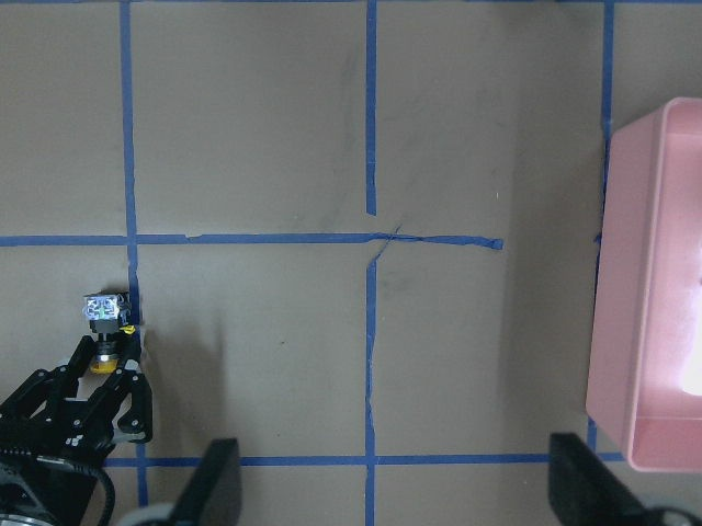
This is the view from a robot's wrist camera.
Checking point (585, 461) against point (459, 297), the farther from the camera turns out to be point (459, 297).
The distance from the camera to point (91, 169) comes out to 51.0cm.
Along the camera's viewing axis, point (6, 96) is 50.3cm out.
Measured from the camera, the button @ (103, 329) is 49.6cm away.
